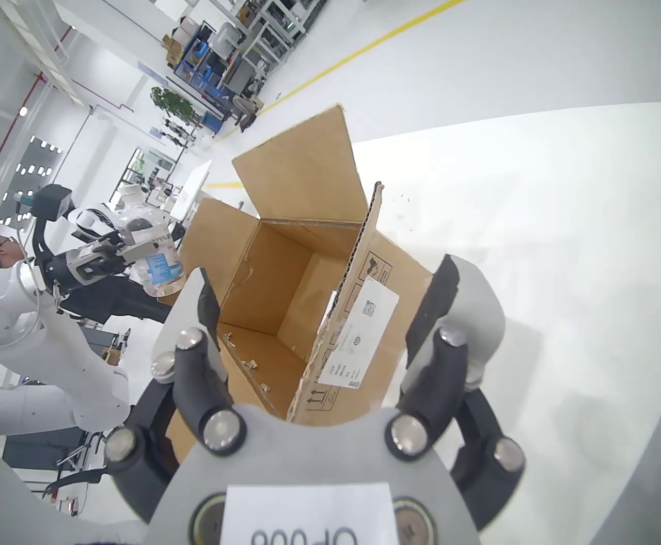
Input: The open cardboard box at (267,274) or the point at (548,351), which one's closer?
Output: The point at (548,351) sits closer.
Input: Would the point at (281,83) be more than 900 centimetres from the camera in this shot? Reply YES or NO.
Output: NO
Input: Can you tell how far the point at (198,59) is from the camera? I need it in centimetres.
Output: The camera is 513.3 centimetres from the point at (198,59).
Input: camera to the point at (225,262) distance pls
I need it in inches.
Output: About 18.5 inches.
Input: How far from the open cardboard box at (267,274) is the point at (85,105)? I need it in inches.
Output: Best guess: 365.4 inches.
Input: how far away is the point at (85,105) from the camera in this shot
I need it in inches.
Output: It's 238.6 inches away.
